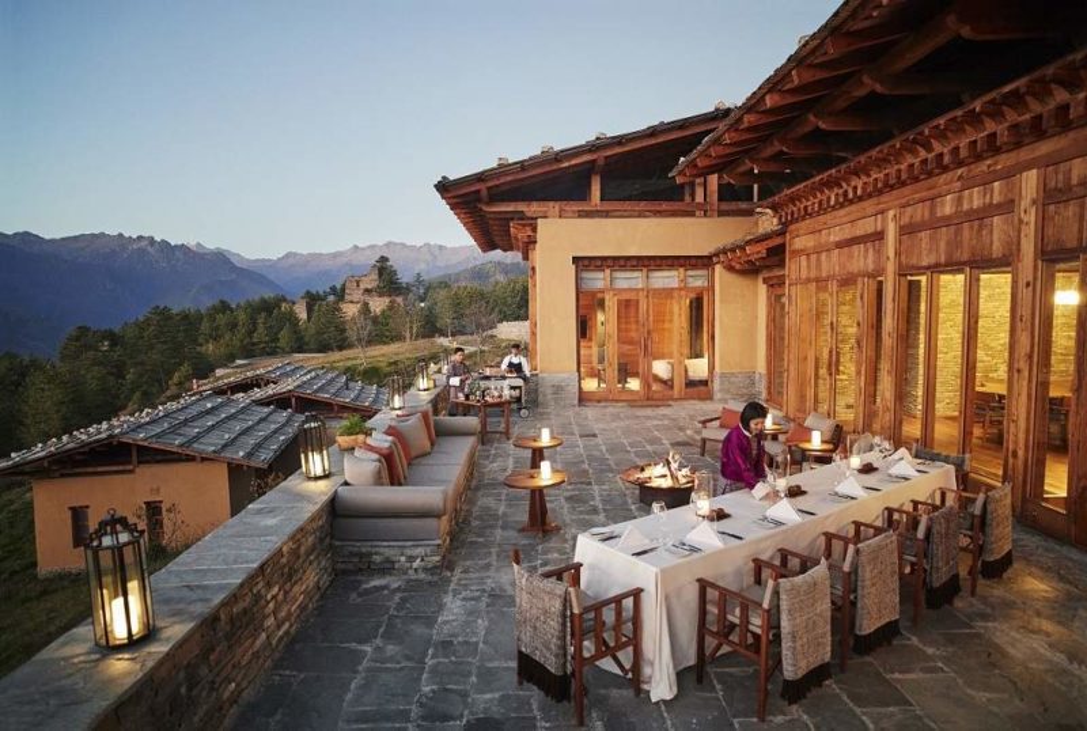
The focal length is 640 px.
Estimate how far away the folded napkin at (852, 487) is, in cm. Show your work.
Edges: (834, 490), (865, 490)
Actual size ~ 25.1 cm
Apparent size = 865 - 834 = 31 px
Distance = focal length * actual size / apparent size = 640 * 25.1 / 31 = 518.2 cm
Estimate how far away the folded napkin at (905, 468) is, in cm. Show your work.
Edges: (887, 472), (919, 472)
Actual size ~ 27.9 cm
Apparent size = 919 - 887 = 32 px
Distance = focal length * actual size / apparent size = 640 * 27.9 / 32 = 558.0 cm
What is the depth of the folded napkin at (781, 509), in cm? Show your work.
Edges: (764, 515), (800, 515)
Actual size ~ 25.1 cm
Apparent size = 800 - 764 = 36 px
Distance = focal length * actual size / apparent size = 640 * 25.1 / 36 = 446.2 cm
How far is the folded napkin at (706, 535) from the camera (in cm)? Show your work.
Edges: (682, 541), (722, 540)
Actual size ~ 24.9 cm
Apparent size = sqrt((722 - 682)**2 + (541 - 540)**2) = 40 px
Distance = focal length * actual size / apparent size = 640 * 24.9 / 40 = 398.4 cm
